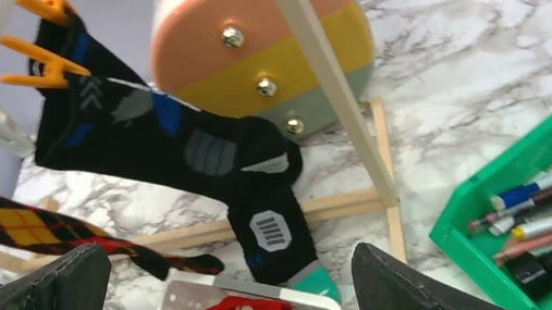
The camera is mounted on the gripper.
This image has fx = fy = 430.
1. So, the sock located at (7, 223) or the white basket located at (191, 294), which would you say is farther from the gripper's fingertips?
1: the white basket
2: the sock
1: the white basket
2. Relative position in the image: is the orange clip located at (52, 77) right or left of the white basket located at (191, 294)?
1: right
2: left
2: left
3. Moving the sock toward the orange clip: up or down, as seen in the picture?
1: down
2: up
2: up
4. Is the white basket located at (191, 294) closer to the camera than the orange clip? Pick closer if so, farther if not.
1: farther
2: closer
1: farther
